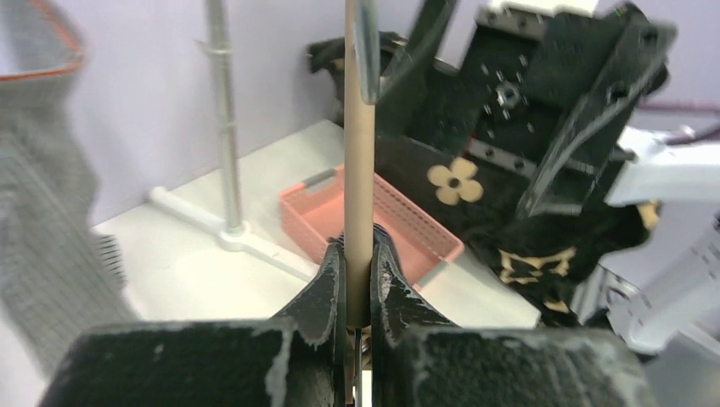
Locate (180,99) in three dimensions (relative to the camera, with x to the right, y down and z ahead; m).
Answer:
(-0.326, -0.185, 0.641)

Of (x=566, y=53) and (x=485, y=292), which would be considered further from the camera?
(x=485, y=292)

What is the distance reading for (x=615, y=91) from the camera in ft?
0.594

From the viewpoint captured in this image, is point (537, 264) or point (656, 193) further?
point (537, 264)

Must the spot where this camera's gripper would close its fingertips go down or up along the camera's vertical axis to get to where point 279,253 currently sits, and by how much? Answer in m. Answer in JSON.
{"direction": "down", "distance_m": 0.067}

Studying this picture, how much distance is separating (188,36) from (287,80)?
0.865 feet

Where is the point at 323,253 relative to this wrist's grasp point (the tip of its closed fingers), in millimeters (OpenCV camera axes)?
(-71, 64, 482)

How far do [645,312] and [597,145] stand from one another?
42.1cm

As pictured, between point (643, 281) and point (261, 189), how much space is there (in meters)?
0.850

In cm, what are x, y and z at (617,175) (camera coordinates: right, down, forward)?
(21.5, -2.5, 31.0)

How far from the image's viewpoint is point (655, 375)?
651 millimetres

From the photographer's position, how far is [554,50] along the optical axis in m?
0.209

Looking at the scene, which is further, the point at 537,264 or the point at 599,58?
the point at 537,264

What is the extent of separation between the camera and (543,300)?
69.8 cm

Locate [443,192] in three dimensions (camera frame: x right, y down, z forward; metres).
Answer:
(0.149, -0.023, 0.703)

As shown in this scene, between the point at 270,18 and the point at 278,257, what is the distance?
458 mm

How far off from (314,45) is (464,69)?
2.134ft

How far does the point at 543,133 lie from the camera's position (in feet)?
0.750

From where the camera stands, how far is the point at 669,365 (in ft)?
2.211

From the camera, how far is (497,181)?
63.1 centimetres

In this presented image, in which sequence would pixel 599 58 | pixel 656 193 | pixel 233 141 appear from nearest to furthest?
pixel 599 58, pixel 656 193, pixel 233 141

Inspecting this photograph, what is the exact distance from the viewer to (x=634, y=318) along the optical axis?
19.57 inches

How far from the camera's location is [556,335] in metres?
0.035

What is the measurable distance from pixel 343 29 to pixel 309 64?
0.525ft

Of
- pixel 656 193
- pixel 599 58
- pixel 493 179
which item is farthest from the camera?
pixel 493 179

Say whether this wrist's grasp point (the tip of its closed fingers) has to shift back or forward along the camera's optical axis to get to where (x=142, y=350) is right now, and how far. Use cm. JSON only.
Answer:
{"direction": "back", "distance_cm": 11.5}

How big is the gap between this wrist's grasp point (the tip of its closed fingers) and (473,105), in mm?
142
